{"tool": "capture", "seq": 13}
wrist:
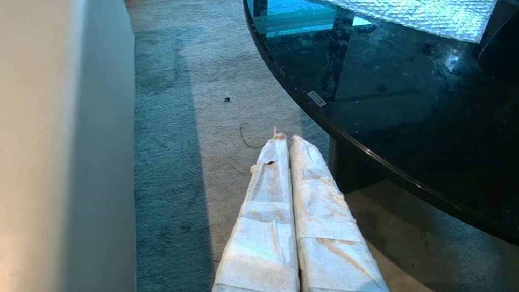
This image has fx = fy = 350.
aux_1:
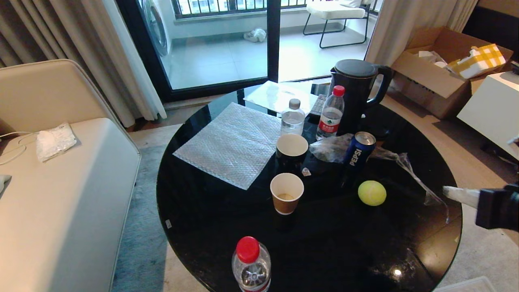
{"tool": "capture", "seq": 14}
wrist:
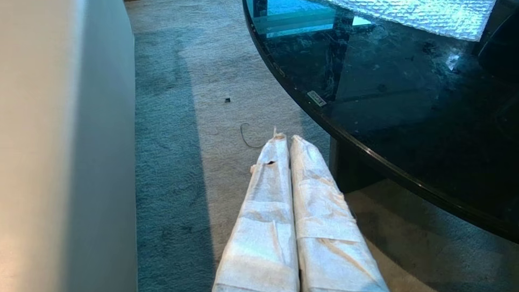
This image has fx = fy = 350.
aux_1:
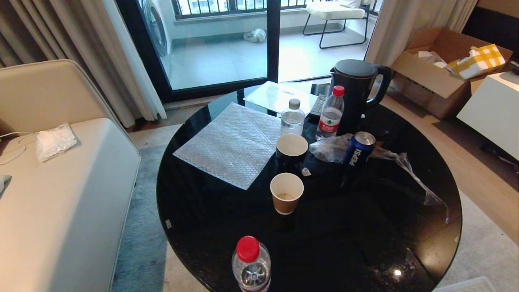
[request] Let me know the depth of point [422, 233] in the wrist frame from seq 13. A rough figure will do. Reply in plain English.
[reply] Around 761 mm.
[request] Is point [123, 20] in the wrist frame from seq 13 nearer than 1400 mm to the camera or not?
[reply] Yes.
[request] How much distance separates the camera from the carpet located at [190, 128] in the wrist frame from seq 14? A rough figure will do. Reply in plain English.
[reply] Depth: 945 mm.
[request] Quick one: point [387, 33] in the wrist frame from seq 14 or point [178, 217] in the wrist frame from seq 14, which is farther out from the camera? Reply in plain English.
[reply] I think point [178, 217] in the wrist frame from seq 14.
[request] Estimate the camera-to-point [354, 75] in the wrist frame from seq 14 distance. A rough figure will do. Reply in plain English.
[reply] Depth: 422 mm.
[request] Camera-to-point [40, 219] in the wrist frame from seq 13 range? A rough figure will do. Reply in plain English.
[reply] That's 328 mm.
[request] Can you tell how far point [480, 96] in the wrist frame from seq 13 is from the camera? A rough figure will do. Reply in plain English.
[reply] About 402 mm.
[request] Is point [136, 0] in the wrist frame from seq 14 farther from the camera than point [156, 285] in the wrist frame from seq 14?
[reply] Yes.
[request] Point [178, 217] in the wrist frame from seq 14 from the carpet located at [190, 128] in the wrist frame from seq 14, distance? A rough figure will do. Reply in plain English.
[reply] They're about 264 mm apart.
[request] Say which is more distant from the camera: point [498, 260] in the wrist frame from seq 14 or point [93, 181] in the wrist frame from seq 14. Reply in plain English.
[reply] Point [498, 260] in the wrist frame from seq 14 lies farther out.
